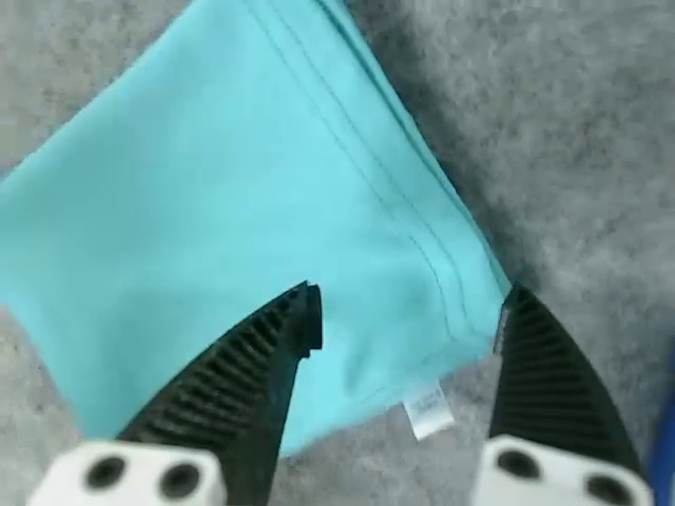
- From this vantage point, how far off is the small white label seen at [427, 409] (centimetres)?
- 18 centimetres
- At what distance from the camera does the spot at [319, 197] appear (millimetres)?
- 167 millimetres
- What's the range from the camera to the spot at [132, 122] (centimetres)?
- 17 centimetres
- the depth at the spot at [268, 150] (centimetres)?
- 17 centimetres
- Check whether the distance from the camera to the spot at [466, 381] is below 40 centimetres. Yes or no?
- yes
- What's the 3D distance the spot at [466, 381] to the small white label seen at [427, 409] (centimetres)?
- 2 centimetres
